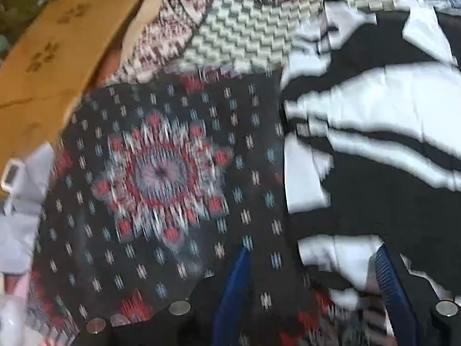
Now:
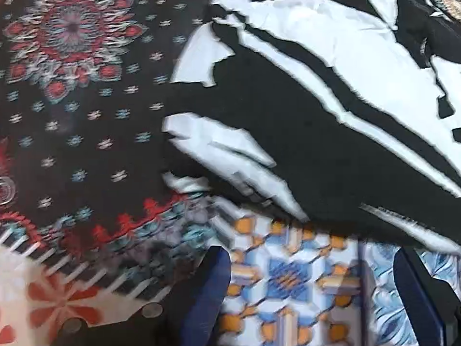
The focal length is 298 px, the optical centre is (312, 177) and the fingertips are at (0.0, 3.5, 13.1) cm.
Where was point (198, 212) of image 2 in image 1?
[348, 313]
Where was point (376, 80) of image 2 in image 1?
out of view
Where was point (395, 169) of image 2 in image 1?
out of view
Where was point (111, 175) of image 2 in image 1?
[259, 301]
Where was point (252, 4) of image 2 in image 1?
[323, 100]
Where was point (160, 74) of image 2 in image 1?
[267, 193]
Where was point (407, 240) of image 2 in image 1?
out of view
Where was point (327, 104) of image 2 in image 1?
[434, 180]
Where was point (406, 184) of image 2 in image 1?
out of view
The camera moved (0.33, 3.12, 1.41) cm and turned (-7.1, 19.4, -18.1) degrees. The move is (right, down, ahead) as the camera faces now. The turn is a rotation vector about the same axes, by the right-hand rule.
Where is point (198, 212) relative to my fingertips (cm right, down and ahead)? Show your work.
Match in image 1: (348, 313)
Lens distortion: too large to triangulate
Estimated depth ~ 13.0 cm
Right of the camera ~ -5.3 cm
Down from the camera ~ 1.6 cm
Offset = (right, down, depth) - fingertips = (-5.3, 1.6, 13.0) - (0.0, 3.5, 13.1) = (-5.3, -1.9, -0.1) cm
Between the fingers? no
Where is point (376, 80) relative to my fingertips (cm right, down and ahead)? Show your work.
Match in image 1: out of view, so can't triangulate
Estimated depth ~ 18.4 cm
Right of the camera ~ 4.1 cm
Down from the camera ~ -6.3 cm
Offset = (right, down, depth) - fingertips = (4.1, -6.3, 18.4) - (0.0, 3.5, 13.1) = (4.1, -9.8, 5.3) cm
Between the fingers? no
